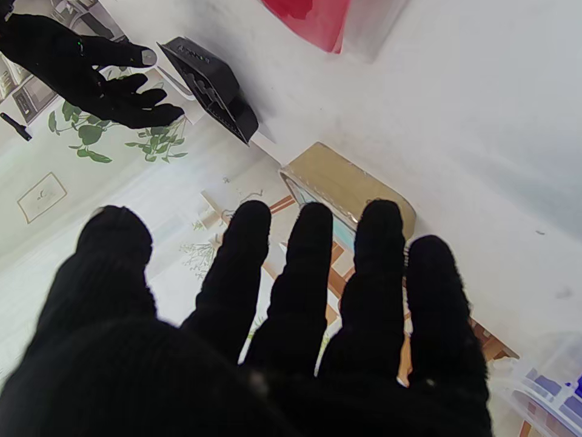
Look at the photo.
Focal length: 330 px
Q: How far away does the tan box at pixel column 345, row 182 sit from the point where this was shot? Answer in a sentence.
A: The estimated depth of the tan box at pixel column 345, row 182 from the camera is 34.6 cm.
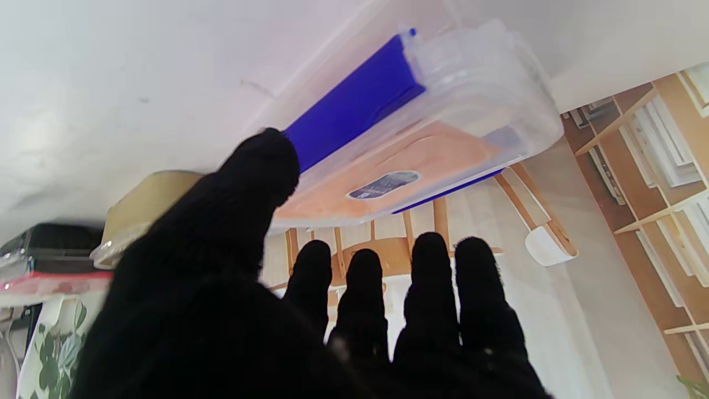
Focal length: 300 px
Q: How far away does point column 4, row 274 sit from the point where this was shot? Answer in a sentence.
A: The estimated depth of point column 4, row 274 from the camera is 32.1 cm.
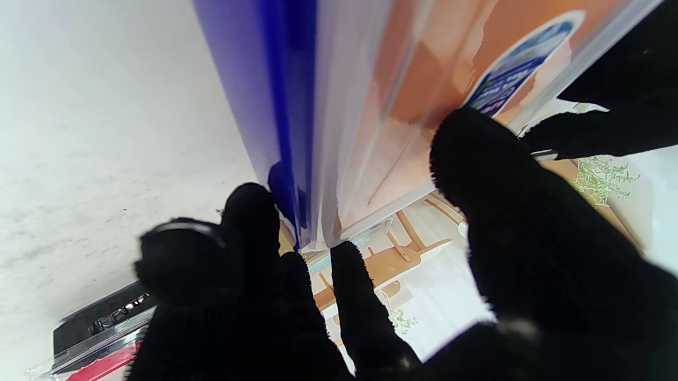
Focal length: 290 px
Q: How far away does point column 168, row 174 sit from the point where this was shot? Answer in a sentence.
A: The estimated depth of point column 168, row 174 from the camera is 15.9 cm.
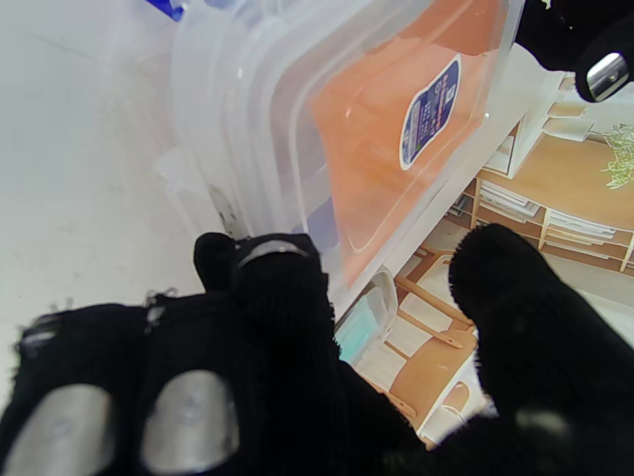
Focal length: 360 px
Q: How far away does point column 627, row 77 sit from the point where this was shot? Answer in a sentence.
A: The estimated depth of point column 627, row 77 from the camera is 14.0 cm.
